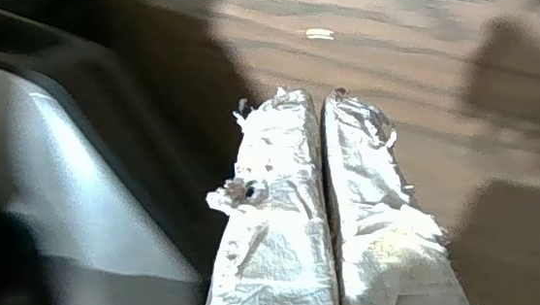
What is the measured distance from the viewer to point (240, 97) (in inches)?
23.54

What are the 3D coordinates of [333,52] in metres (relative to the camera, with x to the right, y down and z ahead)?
(0.056, -0.088, 0.554)

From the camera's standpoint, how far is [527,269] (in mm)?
585

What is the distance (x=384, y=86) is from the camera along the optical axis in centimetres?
55.4

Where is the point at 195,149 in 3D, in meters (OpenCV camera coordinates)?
(-0.075, -0.003, 0.633)

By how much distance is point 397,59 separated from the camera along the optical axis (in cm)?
54.1

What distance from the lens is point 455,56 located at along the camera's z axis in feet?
1.727

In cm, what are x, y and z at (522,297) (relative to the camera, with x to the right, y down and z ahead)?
(24.0, 13.8, 59.7)

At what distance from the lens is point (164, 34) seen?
1.943 feet

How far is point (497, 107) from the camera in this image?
532 millimetres

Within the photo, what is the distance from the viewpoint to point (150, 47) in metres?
0.601

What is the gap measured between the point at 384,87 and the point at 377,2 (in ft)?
0.245

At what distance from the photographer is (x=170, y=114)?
0.623 metres
